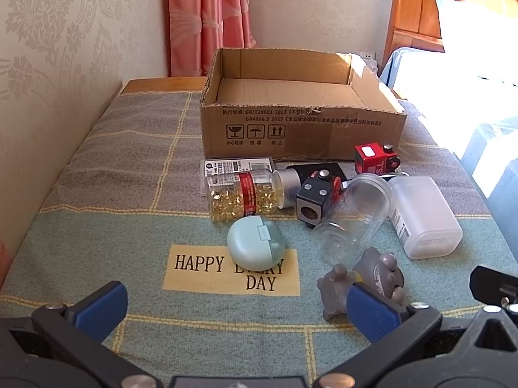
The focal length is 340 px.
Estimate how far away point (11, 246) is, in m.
0.296
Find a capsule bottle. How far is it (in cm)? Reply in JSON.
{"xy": [246, 193], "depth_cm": 31.9}
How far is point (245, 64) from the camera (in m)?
0.566
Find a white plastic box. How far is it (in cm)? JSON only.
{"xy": [425, 216], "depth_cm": 29.5}
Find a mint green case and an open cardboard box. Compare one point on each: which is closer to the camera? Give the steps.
Mint green case: at (255, 243), depth ≈ 29.6 cm
Open cardboard box: at (301, 128), depth ≈ 38.3 cm
Compare the depths: 29.6 < 38.3
Answer: mint green case
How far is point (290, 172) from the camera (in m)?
0.337
